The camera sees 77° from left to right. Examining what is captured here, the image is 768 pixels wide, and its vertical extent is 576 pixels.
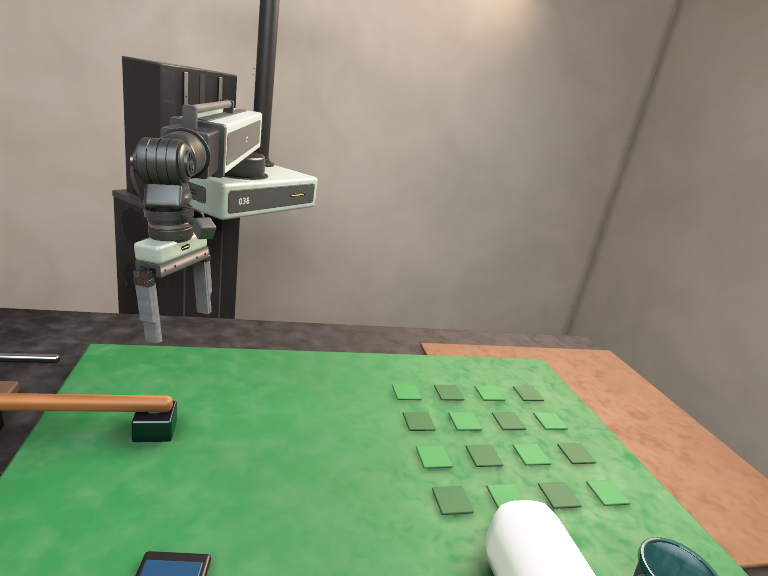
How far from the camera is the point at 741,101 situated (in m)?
1.903

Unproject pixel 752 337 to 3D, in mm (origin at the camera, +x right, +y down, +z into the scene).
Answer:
(1372, 184, 1799)

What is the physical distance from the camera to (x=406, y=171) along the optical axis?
7.483 ft

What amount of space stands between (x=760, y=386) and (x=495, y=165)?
4.595 ft

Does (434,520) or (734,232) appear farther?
(734,232)

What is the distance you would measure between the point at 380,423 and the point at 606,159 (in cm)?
217.8

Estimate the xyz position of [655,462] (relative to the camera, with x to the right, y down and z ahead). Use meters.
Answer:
(0.500, 0.321, 0.890)

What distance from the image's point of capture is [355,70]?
2.061m

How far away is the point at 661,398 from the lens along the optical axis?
1116 mm

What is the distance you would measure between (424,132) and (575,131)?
30.43 inches

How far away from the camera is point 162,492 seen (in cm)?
64.3

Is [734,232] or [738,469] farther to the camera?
[734,232]

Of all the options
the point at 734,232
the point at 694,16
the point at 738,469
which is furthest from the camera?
the point at 694,16

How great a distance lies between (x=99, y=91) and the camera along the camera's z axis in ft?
6.228

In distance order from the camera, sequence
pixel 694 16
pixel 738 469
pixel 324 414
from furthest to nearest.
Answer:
pixel 694 16, pixel 738 469, pixel 324 414

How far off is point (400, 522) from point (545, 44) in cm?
219.9

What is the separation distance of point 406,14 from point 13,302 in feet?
6.958

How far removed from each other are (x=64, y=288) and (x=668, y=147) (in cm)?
282.6

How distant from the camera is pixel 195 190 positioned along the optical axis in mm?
1189

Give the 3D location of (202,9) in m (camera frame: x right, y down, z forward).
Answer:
(-0.700, -1.074, 1.862)

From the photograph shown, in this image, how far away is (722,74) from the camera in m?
1.992

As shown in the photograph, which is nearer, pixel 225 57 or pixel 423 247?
pixel 225 57

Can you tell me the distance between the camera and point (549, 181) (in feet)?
8.056
